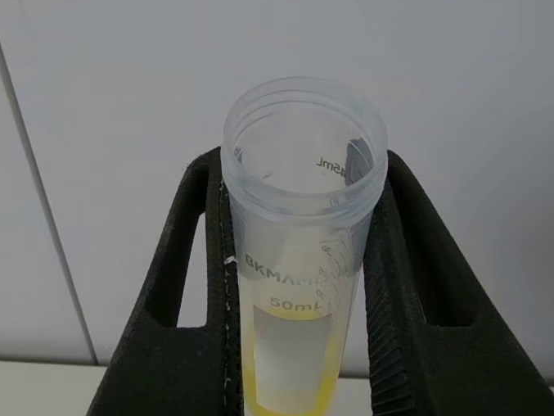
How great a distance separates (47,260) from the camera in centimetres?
36.3

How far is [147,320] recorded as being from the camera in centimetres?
11.2

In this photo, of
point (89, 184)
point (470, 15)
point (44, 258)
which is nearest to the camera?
point (470, 15)

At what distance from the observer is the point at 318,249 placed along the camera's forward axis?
14.4cm

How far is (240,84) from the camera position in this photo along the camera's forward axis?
0.918ft

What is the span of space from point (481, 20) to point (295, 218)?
182mm

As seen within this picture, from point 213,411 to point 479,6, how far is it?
0.23 meters

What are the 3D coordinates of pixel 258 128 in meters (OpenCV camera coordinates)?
(-0.006, -0.024, 0.160)

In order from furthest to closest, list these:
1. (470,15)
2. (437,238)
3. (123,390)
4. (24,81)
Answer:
(24,81) > (470,15) > (437,238) > (123,390)

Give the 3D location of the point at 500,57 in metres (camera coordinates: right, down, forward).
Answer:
(0.113, -0.076, 0.272)

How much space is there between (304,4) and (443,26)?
0.229 ft

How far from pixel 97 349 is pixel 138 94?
234 mm

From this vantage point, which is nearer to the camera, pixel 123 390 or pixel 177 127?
pixel 123 390

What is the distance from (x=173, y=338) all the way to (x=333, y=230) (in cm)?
5.2

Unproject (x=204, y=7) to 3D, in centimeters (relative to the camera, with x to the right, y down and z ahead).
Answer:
(-3.5, -9.7, 25.4)

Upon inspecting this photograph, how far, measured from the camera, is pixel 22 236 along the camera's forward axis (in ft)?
1.15

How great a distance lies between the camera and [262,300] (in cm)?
16.2

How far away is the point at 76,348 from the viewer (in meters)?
0.42

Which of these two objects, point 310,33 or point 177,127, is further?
point 177,127

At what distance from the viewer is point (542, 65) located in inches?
10.82

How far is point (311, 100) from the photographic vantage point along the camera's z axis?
0.16 metres

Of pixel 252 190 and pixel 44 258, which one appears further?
pixel 44 258

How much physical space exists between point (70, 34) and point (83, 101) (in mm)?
38
